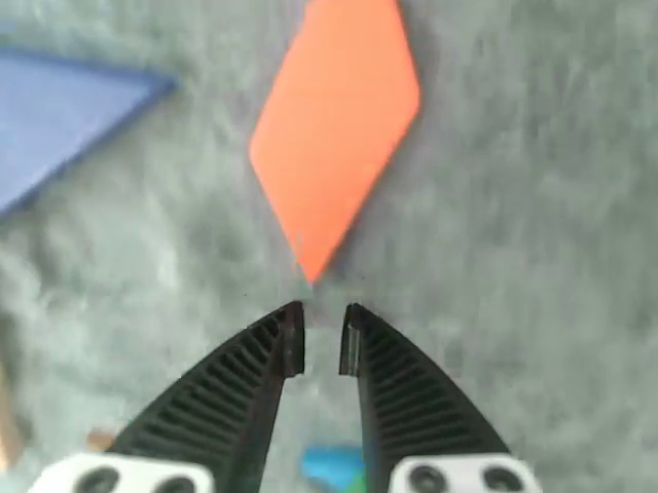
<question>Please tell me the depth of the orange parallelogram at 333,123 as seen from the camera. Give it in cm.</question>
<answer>9.5 cm</answer>
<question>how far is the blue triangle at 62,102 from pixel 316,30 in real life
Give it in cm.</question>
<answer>5.5 cm</answer>
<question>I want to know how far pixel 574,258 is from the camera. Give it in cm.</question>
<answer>11.1 cm</answer>
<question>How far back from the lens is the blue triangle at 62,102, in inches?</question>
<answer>3.8 in</answer>
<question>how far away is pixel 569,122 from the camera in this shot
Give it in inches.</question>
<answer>3.7 in</answer>
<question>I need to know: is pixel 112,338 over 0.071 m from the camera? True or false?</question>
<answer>true</answer>
